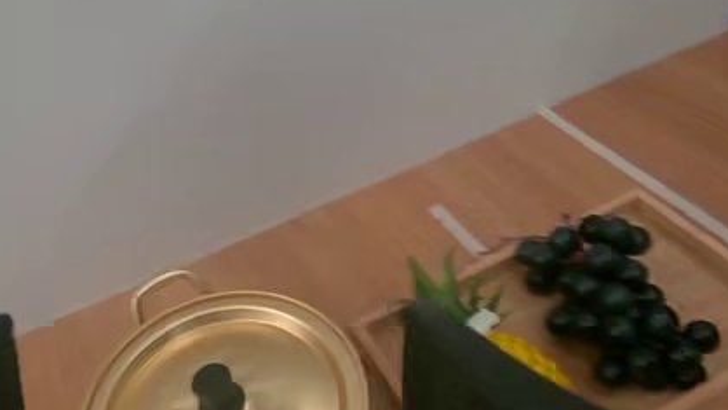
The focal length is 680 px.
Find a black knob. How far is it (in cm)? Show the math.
Location: (220, 396)
Edge pixels: (198, 399), (240, 385)
Apparent size = sqrt((240 - 198)**2 + (399 - 385)**2) = 44 px
Real size ~ 2.3 cm
Depth = focal length * real size / apparent size = 680 * 2.3 / 44 = 35.5 cm
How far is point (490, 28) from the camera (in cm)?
59.1
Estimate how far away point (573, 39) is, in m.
0.644
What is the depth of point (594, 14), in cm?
63.7
